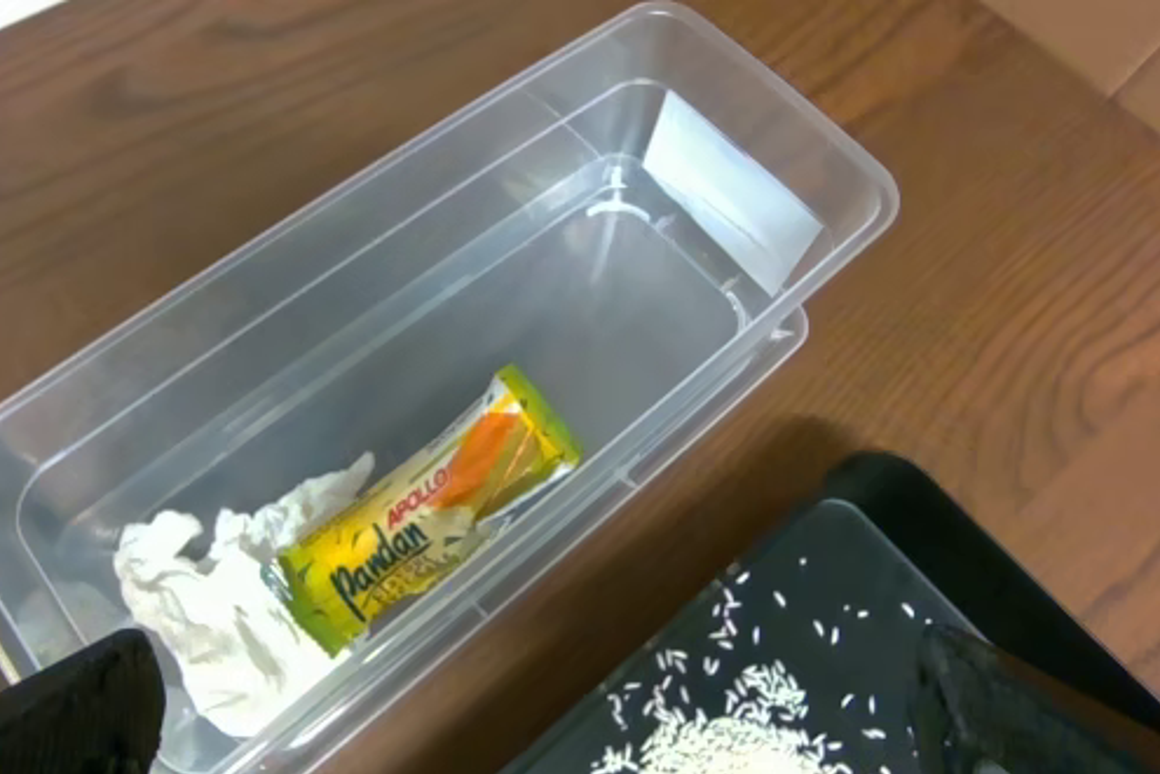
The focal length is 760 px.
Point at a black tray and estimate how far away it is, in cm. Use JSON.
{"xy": [879, 564], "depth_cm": 32.3}
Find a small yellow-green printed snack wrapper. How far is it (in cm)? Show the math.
Pixel: (411, 531)
Edge pixels: (299, 618), (550, 410)
Apparent size = √((550 − 299)² + (618 − 410)²) = 326 px
Physical size ≈ 13.1 cm
Depth = focal length × physical size ÷ apparent size = 760 × 13.1 ÷ 326 = 30.5 cm
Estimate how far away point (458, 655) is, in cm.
30.4
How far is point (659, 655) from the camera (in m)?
0.305
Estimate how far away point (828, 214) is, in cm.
29.8
